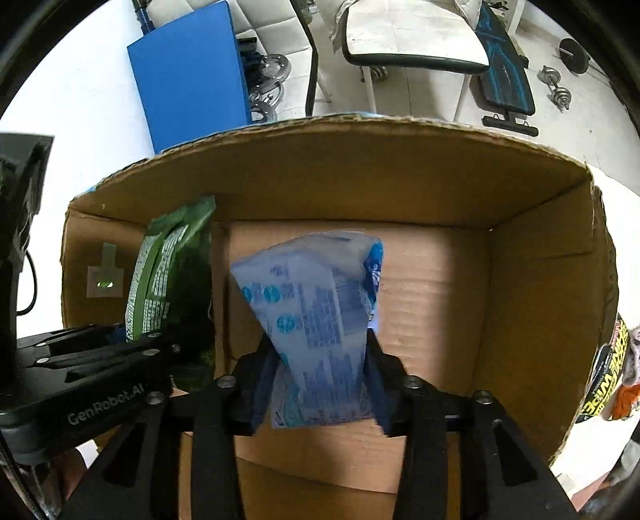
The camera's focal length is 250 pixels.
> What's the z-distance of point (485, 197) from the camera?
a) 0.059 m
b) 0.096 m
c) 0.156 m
b
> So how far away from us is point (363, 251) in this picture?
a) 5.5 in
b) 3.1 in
a
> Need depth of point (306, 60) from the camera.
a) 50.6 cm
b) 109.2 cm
a
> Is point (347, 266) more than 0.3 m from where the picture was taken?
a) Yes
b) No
b
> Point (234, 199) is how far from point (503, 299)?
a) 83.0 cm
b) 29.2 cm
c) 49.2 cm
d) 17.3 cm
d
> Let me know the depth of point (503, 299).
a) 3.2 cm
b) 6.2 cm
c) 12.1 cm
c
